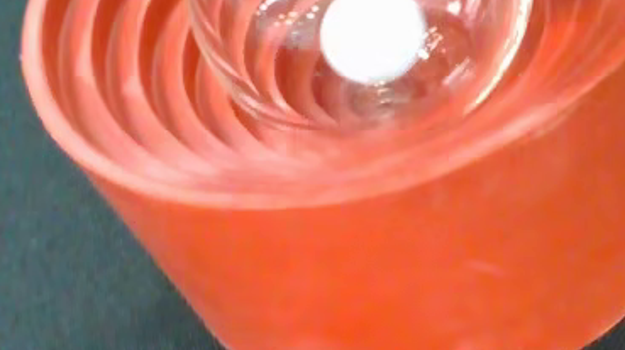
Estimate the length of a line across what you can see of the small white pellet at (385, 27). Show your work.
Actual span ≈ 1.3 cm
Edge pixels: (326, 57), (420, 10)
Span in the image = √((420 - 326)² + (57 - 10)²) = 105 px
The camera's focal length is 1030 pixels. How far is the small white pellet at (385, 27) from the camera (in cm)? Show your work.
Depth = focal length × actual span / span in the image = 1030 × 1.3 / 105 = 12.8 cm
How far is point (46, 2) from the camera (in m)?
0.15
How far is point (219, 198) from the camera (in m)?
0.12
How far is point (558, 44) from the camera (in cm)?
13.3
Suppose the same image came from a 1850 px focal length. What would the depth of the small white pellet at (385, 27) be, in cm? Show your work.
Depth = focal length × actual span / span in the image = 1850 × 1.3 / 105 = 22.9 cm
